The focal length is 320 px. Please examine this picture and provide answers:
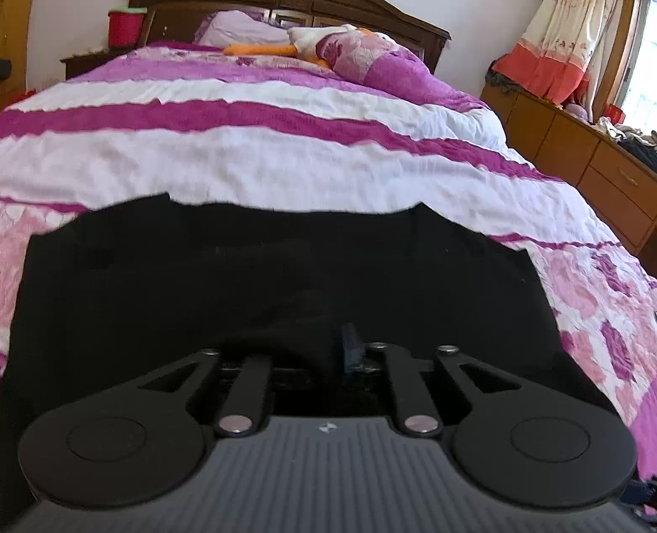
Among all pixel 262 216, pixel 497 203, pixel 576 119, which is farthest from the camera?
pixel 576 119

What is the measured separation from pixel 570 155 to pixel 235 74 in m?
1.766

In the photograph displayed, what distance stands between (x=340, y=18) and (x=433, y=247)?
6.492ft

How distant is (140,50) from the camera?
40.57 inches

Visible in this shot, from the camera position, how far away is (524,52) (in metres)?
1.586

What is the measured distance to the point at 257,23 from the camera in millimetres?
1355

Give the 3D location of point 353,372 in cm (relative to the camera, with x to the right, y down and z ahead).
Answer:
(0.8, 3.4, 9.8)

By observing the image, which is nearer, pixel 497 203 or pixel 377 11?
pixel 497 203

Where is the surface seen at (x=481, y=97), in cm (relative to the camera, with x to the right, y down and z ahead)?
(121.9, -133.6, 203.7)

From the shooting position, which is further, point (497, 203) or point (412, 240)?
point (497, 203)

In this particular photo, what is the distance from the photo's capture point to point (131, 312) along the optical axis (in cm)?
15.3

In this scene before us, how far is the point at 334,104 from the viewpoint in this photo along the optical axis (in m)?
0.613

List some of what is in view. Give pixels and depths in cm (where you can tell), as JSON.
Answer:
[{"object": "black garment", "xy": [262, 279]}, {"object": "dark wooden headboard", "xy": [329, 9], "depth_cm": 147.3}, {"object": "orange-and-white plush toy", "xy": [289, 50], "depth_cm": 119.9}, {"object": "wooden dresser", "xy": [590, 160], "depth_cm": 120.5}]

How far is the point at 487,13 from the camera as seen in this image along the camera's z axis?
1.557m

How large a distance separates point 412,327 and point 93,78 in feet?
3.702

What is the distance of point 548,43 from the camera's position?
1.400 meters

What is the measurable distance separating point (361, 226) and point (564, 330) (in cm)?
23.5

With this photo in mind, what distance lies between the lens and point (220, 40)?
1311mm
